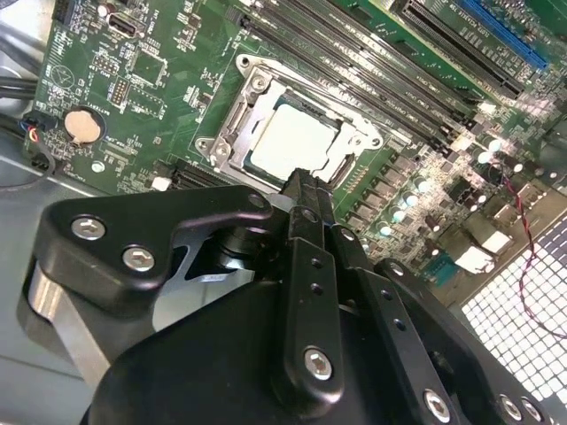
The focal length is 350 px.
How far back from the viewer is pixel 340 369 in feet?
0.209

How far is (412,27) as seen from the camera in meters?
0.189

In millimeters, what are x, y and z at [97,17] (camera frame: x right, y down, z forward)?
(-97, -102, 182)

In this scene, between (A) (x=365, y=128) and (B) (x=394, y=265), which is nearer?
(B) (x=394, y=265)

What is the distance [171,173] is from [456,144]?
0.172m

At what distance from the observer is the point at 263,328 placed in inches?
2.89

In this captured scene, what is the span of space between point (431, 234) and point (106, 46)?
245 mm

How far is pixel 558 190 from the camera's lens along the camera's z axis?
0.219m

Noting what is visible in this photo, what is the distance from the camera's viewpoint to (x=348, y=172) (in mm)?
225

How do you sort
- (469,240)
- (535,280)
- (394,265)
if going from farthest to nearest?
(469,240) > (535,280) > (394,265)

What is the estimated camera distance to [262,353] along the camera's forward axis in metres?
0.067

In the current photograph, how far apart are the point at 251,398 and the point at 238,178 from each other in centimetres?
18.2

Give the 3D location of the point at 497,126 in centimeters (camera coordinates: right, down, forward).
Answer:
(13.7, -5.4, 22.1)

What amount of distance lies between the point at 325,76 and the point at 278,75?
0.027 metres

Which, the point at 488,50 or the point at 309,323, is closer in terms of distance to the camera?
the point at 309,323

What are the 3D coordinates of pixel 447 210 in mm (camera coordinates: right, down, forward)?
(120, 0, 253)

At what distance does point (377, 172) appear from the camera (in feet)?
0.772

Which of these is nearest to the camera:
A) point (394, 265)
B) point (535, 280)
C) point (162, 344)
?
point (162, 344)

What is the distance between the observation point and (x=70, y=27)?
184 millimetres

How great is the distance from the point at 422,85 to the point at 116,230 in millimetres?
192

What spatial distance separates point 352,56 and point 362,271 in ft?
0.463

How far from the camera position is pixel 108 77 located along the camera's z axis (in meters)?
0.198
